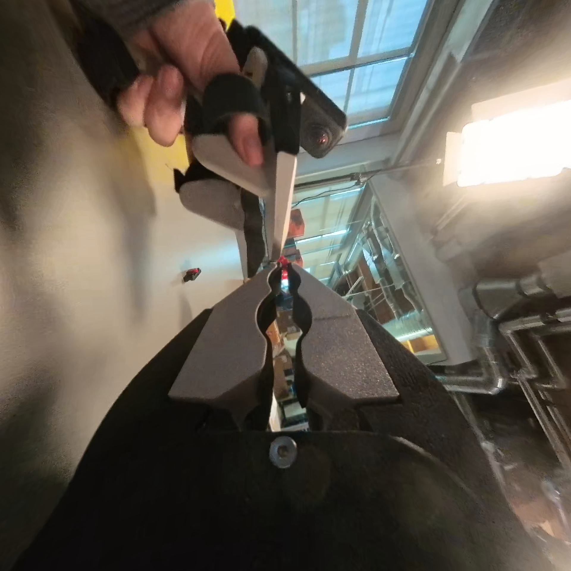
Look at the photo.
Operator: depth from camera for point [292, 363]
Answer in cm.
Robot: 415.8 cm.
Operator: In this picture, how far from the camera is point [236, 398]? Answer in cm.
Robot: 6.7 cm.
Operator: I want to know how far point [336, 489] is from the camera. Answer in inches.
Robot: 1.8 in.
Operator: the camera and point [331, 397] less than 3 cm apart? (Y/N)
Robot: N.
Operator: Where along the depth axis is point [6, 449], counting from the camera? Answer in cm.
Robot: 6.2 cm.
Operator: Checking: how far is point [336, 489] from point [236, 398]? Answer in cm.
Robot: 3.3 cm.
